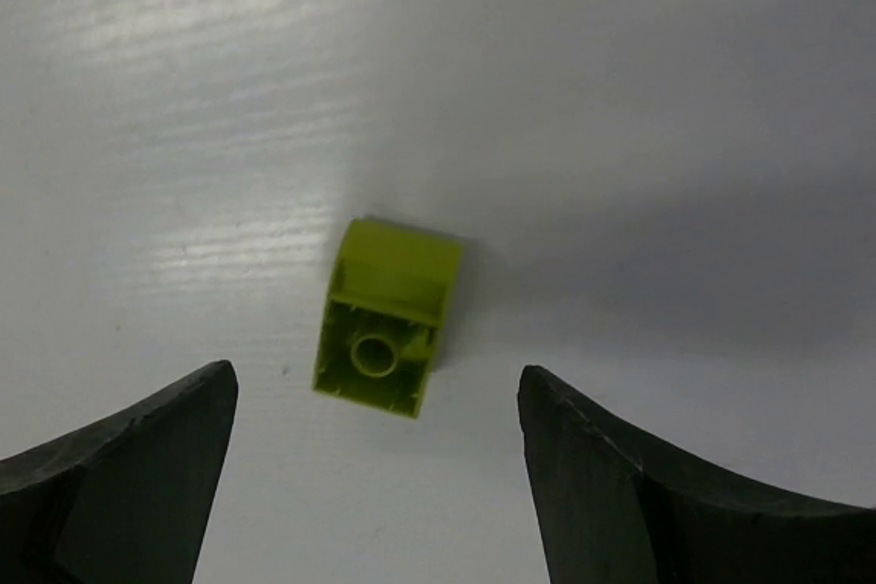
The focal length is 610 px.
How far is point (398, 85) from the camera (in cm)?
15.6
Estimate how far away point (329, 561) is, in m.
0.23
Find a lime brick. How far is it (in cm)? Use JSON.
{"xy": [388, 318], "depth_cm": 16.6}
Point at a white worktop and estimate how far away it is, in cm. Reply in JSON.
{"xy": [123, 123], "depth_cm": 17.4}
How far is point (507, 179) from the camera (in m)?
0.16
